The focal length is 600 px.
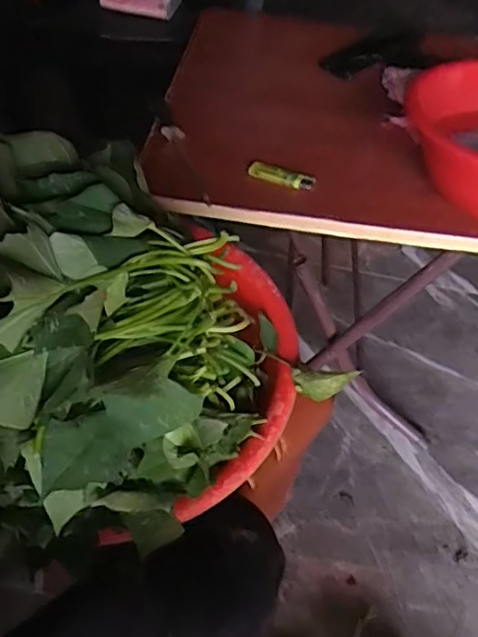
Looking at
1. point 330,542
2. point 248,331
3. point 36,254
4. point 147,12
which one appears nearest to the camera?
point 36,254

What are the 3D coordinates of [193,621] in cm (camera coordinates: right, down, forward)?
(-3.3, 21.7, 42.4)

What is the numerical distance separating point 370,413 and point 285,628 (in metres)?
0.355

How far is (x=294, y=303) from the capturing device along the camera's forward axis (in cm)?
113.4

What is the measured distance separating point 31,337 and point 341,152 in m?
0.469

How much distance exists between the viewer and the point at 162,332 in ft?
1.456

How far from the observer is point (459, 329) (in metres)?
1.102

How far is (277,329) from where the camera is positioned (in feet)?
1.785

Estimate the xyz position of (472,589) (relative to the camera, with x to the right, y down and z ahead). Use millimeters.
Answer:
(314, 364, 809)

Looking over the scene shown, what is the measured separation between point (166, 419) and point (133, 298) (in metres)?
0.093

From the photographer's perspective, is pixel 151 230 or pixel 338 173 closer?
pixel 151 230

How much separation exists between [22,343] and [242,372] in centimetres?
18.3

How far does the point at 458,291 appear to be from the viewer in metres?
1.169

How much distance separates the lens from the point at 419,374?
3.388 ft

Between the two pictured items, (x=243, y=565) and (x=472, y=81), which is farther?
(x=472, y=81)

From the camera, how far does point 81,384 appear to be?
15.70 inches

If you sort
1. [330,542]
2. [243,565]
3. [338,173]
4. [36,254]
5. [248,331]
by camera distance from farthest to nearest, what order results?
[330,542] → [338,173] → [248,331] → [243,565] → [36,254]

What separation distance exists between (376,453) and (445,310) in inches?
13.40

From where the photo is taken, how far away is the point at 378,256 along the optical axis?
1.190m

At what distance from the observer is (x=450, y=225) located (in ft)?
2.200

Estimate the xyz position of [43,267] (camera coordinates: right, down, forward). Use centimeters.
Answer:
(-12.8, -3.3, 38.5)

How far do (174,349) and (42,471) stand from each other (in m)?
0.119

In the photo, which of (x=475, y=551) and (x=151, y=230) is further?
(x=475, y=551)
